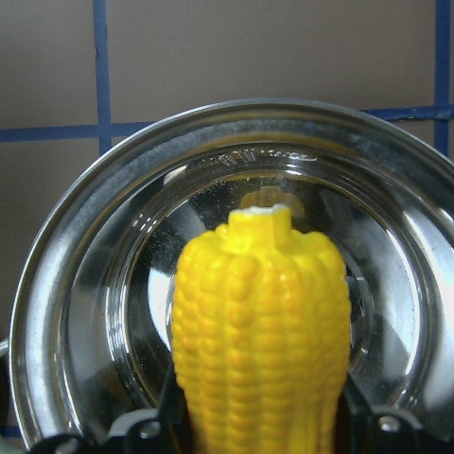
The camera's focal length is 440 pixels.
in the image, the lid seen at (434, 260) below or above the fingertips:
Above.
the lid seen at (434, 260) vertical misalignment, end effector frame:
3.5 cm up.
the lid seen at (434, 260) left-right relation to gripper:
Right.
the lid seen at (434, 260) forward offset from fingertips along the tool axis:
6.5 cm.
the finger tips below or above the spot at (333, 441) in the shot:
Above.
